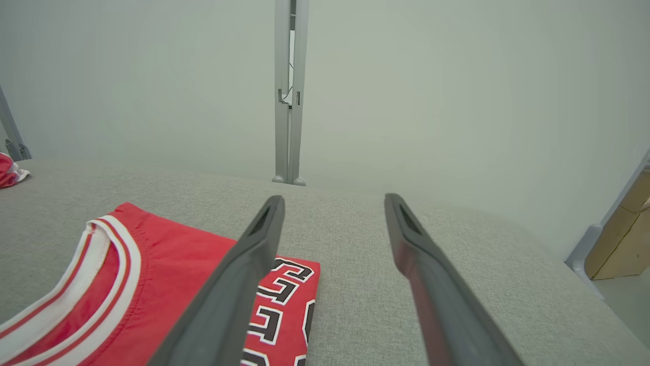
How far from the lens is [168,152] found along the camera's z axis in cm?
81.4

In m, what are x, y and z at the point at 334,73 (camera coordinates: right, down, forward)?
(0.025, -0.286, 0.659)

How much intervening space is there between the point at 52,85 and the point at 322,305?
1105mm

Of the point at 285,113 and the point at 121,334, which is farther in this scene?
the point at 285,113

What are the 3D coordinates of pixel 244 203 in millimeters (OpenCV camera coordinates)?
(-129, 34, 401)

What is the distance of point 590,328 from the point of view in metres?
0.261

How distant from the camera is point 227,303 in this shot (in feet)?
0.210

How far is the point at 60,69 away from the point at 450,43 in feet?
3.746

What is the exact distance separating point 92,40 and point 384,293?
3.284 ft

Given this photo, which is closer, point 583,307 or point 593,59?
point 583,307

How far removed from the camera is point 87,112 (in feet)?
2.584

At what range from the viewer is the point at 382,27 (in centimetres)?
60.2

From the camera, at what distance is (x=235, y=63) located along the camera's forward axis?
676 millimetres

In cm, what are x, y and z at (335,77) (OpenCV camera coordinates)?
(2.8, -27.7, 66.2)

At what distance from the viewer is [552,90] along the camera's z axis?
0.616 meters

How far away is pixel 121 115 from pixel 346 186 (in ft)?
2.474

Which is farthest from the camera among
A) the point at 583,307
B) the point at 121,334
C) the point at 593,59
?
the point at 593,59

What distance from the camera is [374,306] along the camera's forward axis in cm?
25.6

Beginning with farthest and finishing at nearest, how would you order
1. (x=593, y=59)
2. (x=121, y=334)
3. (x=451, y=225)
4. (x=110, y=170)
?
(x=593, y=59) → (x=110, y=170) → (x=451, y=225) → (x=121, y=334)

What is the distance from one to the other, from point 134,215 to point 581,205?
1.089 m

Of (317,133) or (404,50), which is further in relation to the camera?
(317,133)

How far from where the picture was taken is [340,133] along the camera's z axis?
2.380 feet

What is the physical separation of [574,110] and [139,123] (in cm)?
125.2
